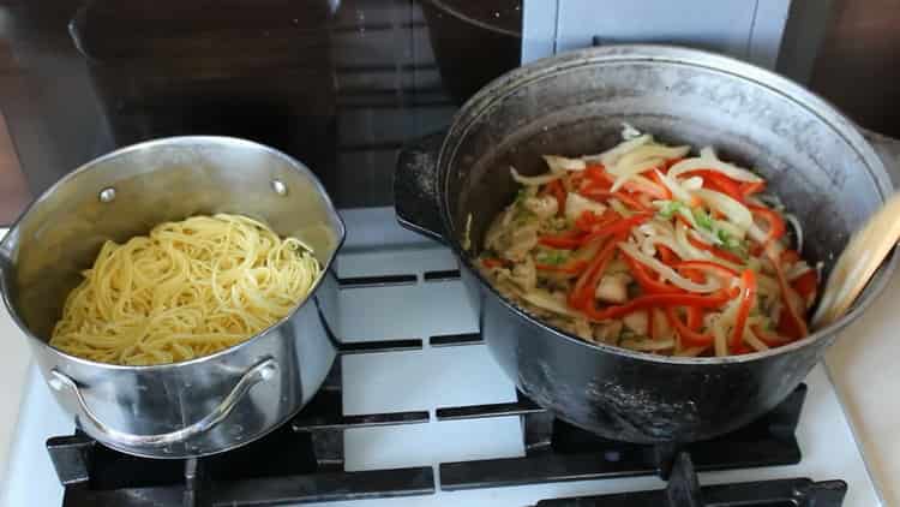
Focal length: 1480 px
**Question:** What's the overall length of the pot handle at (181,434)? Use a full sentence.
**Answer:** End to end, the pot handle at (181,434) spans about 11.5 cm.

